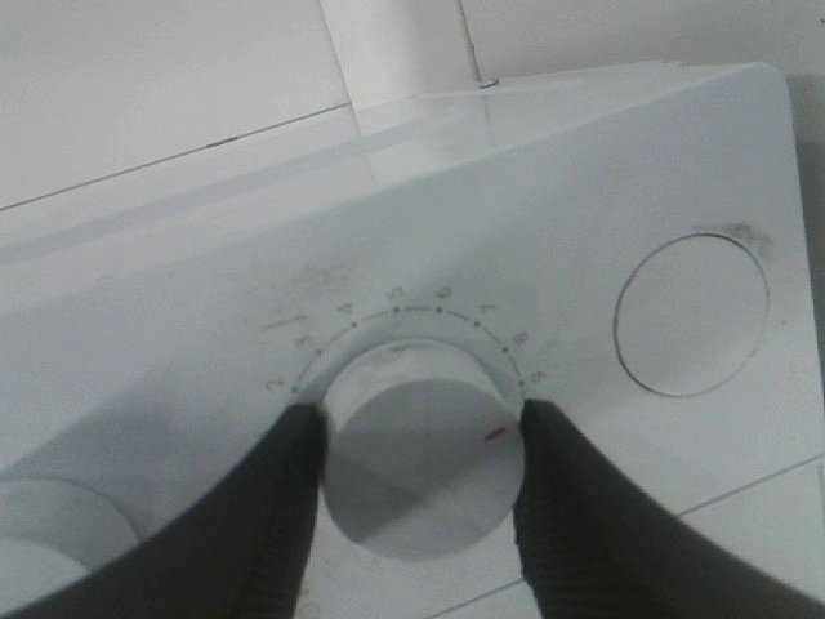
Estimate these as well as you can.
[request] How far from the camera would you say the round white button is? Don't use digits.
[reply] fourteen centimetres
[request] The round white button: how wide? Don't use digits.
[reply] four centimetres
